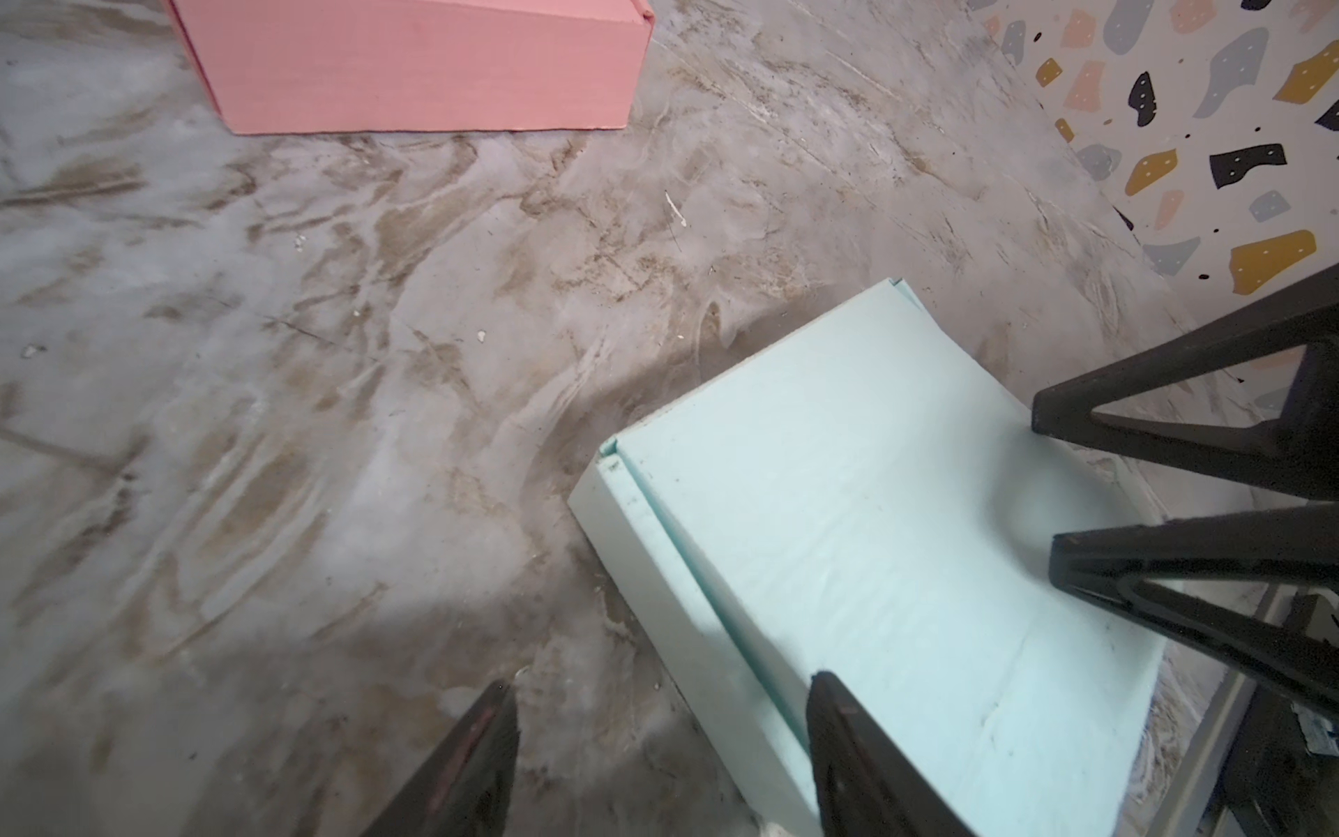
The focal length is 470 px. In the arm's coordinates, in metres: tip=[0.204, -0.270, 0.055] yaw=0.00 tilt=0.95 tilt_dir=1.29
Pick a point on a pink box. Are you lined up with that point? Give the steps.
Pink box: pixel (300, 65)
Spot straight below the gripper: (595, 701)
Error right in the image ≈ -0.109 m
Error up in the image ≈ 0.165 m
Image right, in the arm's axes = (cos(yaw), sin(yaw)) = (cos(0.00), sin(0.00)) = (1.000, 0.000)
Image up, in the arm's axes = (-sin(yaw), cos(yaw)) = (0.000, 1.000)
Move = error right × image right + error up × image up = -0.109 × (1.000, 0.000) + 0.165 × (0.000, 1.000) = (-0.109, 0.165) m
Goal = tip + move = (0.204, -0.270) + (-0.109, 0.165) = (0.095, -0.105) m
Distance to move = √((-0.109)² + 0.165²) = 0.198 m
Lined up (within 0.02 m)? 0.198 ≥ 0.02, so no
